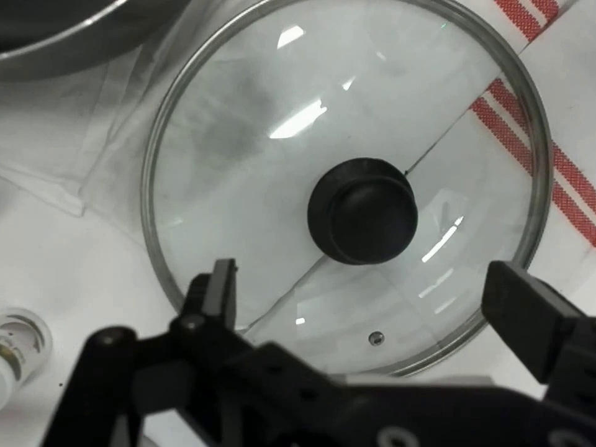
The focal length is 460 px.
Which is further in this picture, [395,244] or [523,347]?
[395,244]

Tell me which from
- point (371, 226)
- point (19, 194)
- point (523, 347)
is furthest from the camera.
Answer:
point (19, 194)

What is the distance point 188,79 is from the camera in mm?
264

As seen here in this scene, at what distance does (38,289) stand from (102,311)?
42 mm

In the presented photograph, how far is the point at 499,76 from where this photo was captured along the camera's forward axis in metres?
0.285

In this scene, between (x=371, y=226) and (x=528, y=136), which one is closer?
(x=371, y=226)

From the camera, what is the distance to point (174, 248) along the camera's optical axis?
0.932 ft

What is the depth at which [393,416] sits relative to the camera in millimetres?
78

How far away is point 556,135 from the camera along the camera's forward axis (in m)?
0.298

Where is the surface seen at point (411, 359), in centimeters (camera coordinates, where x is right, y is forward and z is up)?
(7.7, 31.3, -9.2)

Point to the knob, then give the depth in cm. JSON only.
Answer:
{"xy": [371, 213], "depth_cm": 23.6}

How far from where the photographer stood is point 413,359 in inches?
12.26

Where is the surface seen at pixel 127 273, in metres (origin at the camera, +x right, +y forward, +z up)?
(-0.109, 0.285, -0.032)

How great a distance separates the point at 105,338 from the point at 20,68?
144 millimetres

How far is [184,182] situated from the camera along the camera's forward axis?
276mm

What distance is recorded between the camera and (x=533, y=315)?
5.34 inches

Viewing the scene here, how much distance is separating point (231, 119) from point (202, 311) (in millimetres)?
175

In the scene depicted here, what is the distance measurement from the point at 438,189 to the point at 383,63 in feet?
0.282
